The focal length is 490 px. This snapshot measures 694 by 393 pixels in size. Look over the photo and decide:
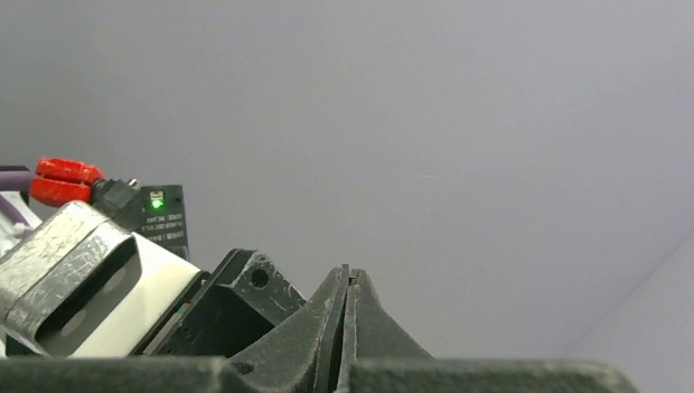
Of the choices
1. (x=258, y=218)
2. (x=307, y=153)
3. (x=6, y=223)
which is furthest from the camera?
(x=258, y=218)

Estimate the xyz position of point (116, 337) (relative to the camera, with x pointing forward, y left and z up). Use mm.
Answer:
(179, 84, -52)

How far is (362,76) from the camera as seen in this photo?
570 millimetres

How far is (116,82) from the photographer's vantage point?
546mm

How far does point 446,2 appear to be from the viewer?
1.765 feet

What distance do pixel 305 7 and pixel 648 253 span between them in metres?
0.651

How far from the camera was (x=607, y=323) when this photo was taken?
2.704 ft

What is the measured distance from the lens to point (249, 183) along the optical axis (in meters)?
0.625

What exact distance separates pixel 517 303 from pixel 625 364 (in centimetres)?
20.2

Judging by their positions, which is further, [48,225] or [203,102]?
[203,102]

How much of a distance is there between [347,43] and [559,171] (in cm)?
34.1

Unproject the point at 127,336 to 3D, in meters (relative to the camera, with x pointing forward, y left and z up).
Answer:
(0.181, 0.082, -0.052)

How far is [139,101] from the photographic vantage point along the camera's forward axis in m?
0.559

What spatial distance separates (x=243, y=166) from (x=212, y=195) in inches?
2.32

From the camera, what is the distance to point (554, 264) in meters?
0.752

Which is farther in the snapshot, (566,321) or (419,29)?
(566,321)

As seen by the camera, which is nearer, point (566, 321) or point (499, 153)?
point (499, 153)

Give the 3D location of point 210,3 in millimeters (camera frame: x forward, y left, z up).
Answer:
(516, 140, 199)

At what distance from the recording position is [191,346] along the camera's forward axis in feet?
0.606

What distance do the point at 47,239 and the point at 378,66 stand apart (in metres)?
0.466

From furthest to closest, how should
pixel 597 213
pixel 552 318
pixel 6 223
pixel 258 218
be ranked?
1. pixel 552 318
2. pixel 597 213
3. pixel 258 218
4. pixel 6 223

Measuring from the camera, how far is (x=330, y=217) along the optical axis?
0.664 meters

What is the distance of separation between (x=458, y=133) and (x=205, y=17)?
0.323 m
